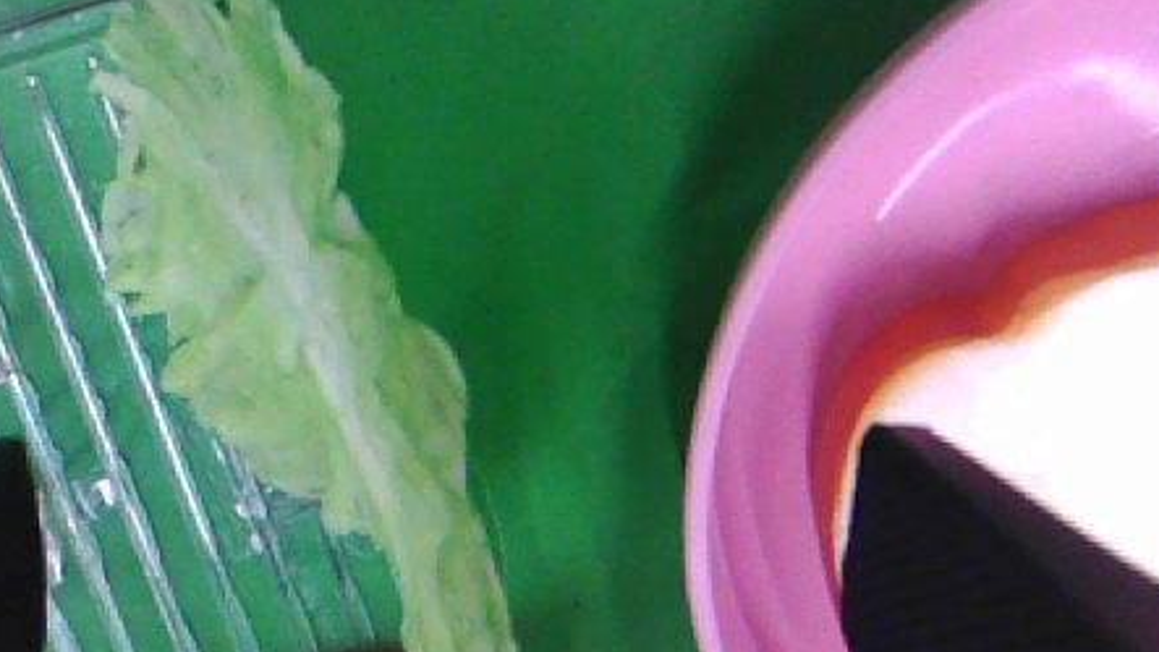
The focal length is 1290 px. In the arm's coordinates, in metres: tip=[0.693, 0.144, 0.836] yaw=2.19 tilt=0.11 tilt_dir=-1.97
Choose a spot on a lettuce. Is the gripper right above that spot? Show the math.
Lettuce: pixel (197, 134)
Where the gripper would land: (465, 207)
Error right in the image: about -0.035 m
Error up in the image: about 0.023 m
Image right, in the arm's axes = (cos(yaw), sin(yaw)) = (cos(2.19), sin(2.19)) = (-0.580, 0.814)
Image up, in the arm's axes = (-sin(yaw), cos(yaw)) = (-0.814, -0.580)
Move = error right * image right + error up * image up = -0.035 * (-0.580, 0.814) + 0.023 * (-0.814, -0.580) = (0.002, -0.042) m
Goal = tip + move = (0.693, 0.144) + (0.002, -0.042) = (0.695, 0.102) m
Distance to move = sqrt(0.002^2 + (-0.042)^2) = 0.042 m
Lined up (within 0.02 m)? 0.042 >= 0.02, so no
